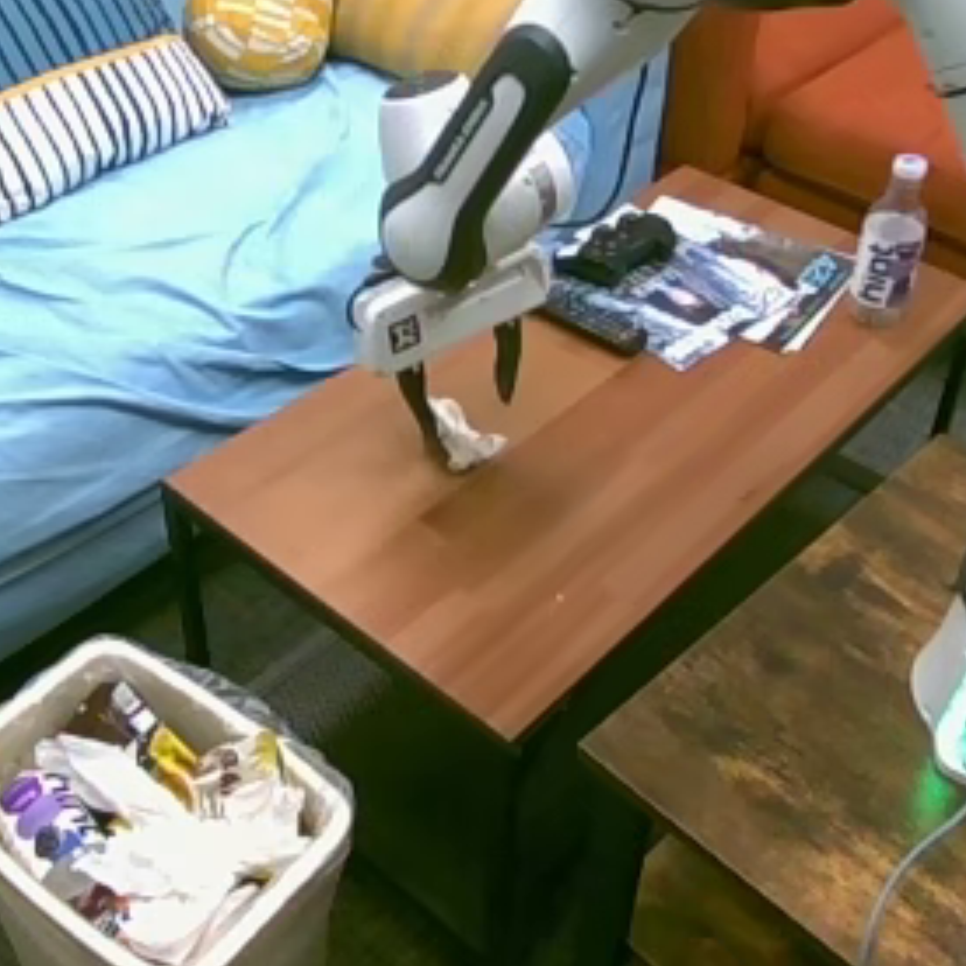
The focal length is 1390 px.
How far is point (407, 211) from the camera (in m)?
1.07
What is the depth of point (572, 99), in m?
0.97
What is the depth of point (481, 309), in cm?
128.3
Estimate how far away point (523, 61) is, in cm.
96.0
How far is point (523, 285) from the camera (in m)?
1.30
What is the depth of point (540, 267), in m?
1.30
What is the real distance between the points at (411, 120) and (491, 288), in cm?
20.4
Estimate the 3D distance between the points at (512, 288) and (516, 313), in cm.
2.7
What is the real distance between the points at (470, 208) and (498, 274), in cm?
25.1
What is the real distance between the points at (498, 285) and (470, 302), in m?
0.03
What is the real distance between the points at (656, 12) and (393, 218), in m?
0.27
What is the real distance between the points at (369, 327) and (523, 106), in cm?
31.8
